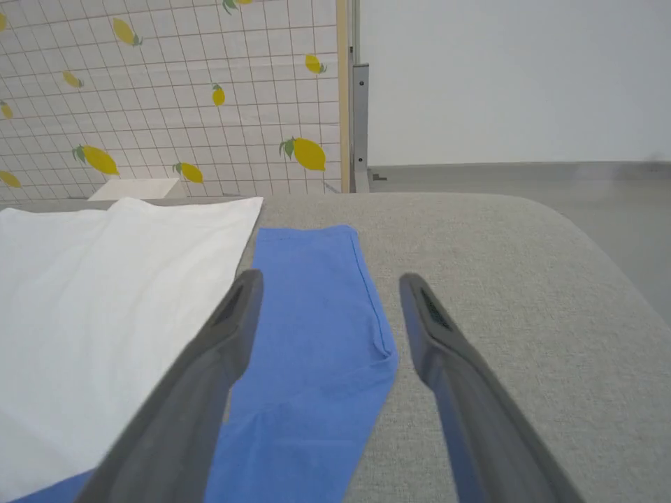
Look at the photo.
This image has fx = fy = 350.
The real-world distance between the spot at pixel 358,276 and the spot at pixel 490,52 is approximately 86.4 centimeters.
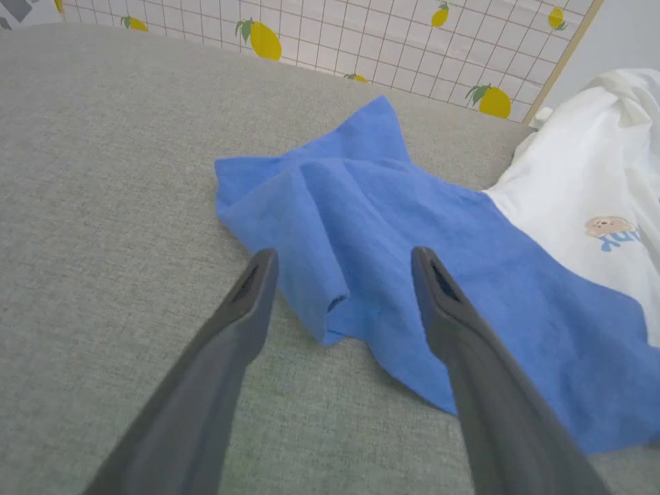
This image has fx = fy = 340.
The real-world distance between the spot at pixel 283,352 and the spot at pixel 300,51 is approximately 86.0 centimeters.
